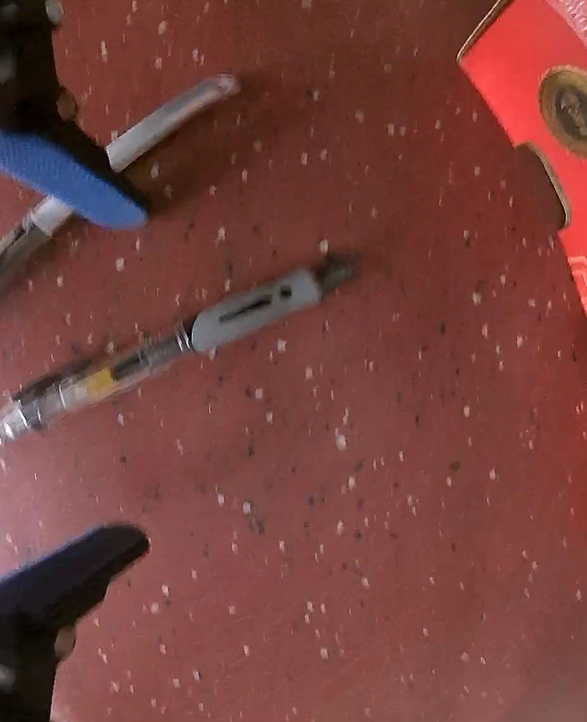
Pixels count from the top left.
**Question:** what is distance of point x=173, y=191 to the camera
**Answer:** Around 11.4cm.

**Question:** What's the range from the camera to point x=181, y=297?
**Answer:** Maybe 11.7cm.

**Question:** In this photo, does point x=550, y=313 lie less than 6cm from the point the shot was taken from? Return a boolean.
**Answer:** false

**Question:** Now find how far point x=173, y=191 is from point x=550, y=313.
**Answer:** 15.3cm or so.

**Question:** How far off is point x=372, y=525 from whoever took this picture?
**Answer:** Around 13.2cm.

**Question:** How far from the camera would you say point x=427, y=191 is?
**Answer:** 12.6cm.

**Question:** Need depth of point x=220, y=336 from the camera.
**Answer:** Somewhere near 11.5cm.

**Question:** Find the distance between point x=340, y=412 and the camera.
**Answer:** That's 12.7cm.

